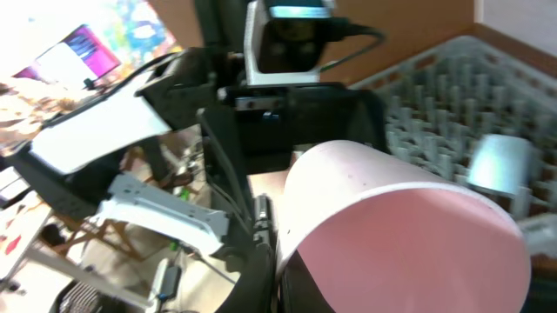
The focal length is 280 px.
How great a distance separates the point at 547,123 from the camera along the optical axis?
0.521 meters

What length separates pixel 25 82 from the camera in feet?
8.526

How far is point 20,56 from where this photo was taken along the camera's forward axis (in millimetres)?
2712

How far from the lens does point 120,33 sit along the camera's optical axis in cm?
279.1

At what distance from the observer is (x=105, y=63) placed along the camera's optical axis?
2.893m

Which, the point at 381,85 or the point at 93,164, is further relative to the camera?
the point at 381,85

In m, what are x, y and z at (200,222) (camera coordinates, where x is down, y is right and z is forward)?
(0.109, -0.124, 0.464)

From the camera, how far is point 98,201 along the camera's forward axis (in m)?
0.394

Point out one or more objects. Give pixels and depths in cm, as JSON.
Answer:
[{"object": "light blue cup", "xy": [499, 165], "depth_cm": 41.9}]

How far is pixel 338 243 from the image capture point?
127 mm

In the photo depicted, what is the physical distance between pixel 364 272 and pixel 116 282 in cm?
230.3

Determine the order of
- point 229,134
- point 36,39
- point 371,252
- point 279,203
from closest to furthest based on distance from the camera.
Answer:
1. point 371,252
2. point 229,134
3. point 279,203
4. point 36,39

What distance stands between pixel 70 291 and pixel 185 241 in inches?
70.48

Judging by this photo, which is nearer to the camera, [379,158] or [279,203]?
[379,158]

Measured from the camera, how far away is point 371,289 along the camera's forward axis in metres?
0.116

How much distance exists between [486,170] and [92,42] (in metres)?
3.377

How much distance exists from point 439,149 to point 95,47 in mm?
3269

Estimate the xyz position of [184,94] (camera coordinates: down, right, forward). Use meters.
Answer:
(-0.059, -0.087, 0.269)
